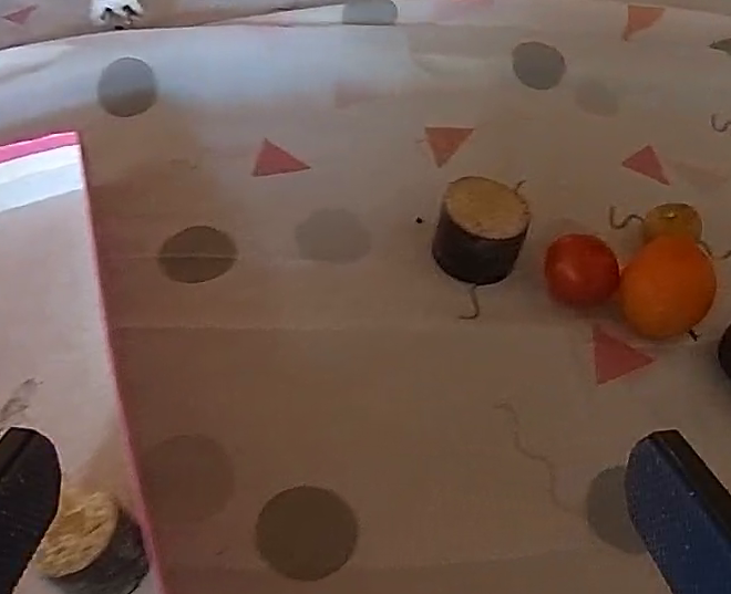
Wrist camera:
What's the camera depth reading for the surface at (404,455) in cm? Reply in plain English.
The surface at (404,455) sits 21.9 centimeters from the camera.

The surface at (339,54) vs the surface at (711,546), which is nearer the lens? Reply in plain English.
Weighing the surface at (339,54) against the surface at (711,546) for camera distance, the nearer is the surface at (711,546).

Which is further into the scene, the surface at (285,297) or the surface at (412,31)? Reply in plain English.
Of the pair the surface at (285,297) and the surface at (412,31), the one farther out is the surface at (412,31).

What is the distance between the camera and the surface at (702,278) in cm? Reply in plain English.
The surface at (702,278) is at a depth of 23.5 centimeters.

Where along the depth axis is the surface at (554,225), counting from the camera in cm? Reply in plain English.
The camera is separated from the surface at (554,225) by 29.2 centimeters.

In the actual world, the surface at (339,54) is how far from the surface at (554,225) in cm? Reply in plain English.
A straight line from the surface at (339,54) to the surface at (554,225) would be 14.6 centimeters long.

